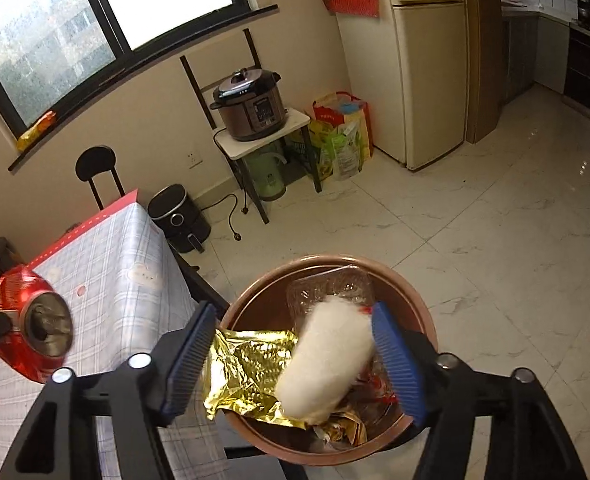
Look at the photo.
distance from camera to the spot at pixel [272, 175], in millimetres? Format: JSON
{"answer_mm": 1458}

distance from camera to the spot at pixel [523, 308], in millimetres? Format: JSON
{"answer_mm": 829}

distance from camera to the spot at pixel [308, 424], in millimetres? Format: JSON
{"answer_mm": 253}

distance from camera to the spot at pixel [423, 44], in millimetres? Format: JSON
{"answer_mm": 917}

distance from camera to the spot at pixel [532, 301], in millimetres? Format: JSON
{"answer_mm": 829}

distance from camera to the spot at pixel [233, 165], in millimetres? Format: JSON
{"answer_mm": 1582}

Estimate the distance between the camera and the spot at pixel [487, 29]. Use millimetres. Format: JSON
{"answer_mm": 923}

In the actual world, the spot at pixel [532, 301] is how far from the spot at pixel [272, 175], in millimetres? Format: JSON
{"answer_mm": 1356}

